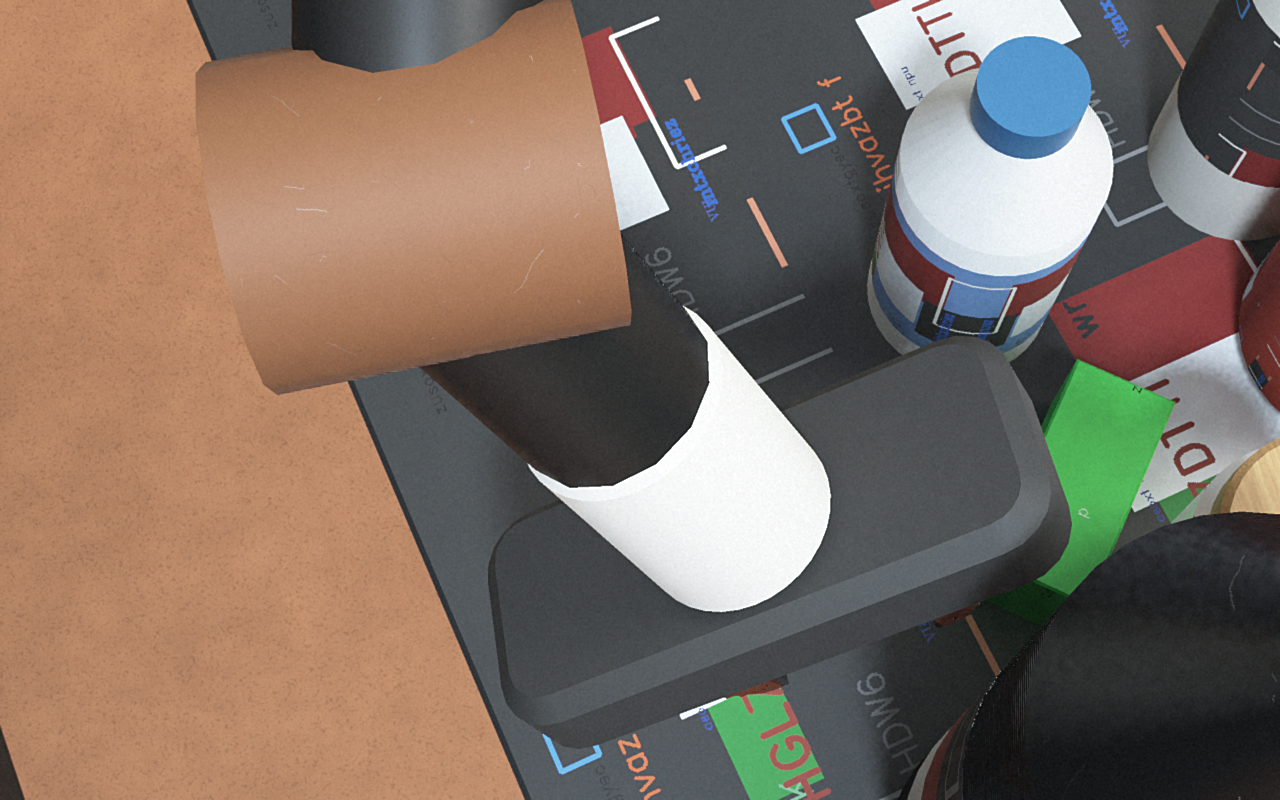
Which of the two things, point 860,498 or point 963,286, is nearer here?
point 860,498

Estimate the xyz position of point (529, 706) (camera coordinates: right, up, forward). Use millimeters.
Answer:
(-25, -70, 411)

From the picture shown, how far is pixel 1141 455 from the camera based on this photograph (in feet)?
1.783

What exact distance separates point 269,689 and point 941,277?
36.97 inches

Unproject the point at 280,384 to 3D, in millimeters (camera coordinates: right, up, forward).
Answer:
(-59, 3, 297)

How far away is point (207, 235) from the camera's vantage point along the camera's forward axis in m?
1.483

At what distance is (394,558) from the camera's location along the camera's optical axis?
138.9cm

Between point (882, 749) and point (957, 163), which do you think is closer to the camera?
point (957, 163)

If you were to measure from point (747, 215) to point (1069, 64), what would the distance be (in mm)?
162

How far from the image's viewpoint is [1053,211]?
49.8cm

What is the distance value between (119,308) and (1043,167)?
111.0cm

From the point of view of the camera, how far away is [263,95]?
282 mm

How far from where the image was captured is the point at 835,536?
393 mm

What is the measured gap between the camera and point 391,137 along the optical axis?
27.8 centimetres

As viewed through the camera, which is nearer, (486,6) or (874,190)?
(486,6)

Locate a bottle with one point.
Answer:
[990,200]

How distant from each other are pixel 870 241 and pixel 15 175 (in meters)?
1.082

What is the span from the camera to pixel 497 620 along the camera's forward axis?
1.404 feet
